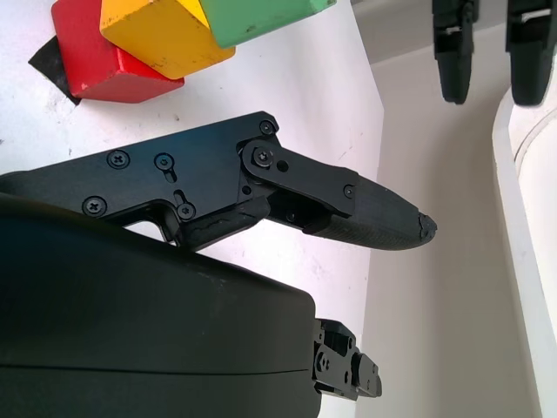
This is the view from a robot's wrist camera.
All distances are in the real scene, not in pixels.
the spot at (34, 185) to the spot at (448, 367) straight line - 88 centimetres
estimated depth of the red block - 18 centimetres
the spot at (478, 181) depth from viewpoint - 108 centimetres
